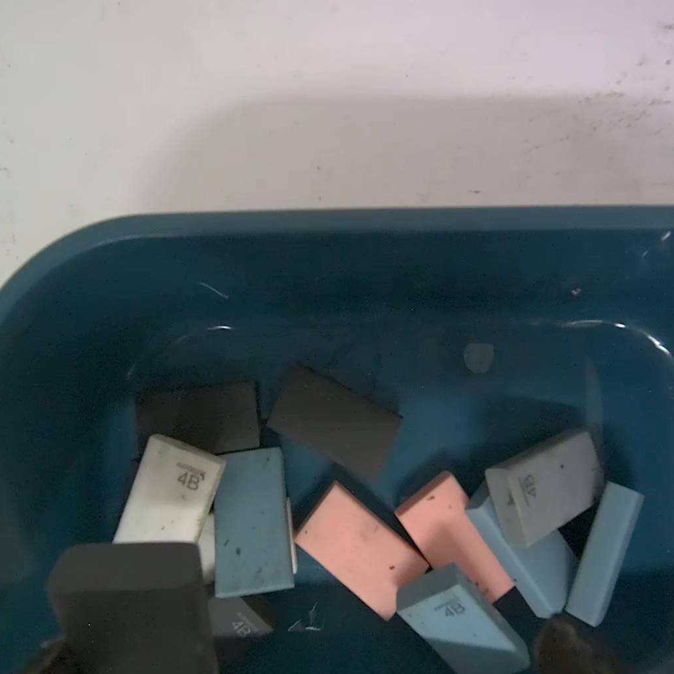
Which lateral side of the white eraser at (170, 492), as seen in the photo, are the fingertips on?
Right.
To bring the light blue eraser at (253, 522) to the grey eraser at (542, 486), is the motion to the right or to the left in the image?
Right.
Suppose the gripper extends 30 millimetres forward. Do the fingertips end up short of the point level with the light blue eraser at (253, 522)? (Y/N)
Y.
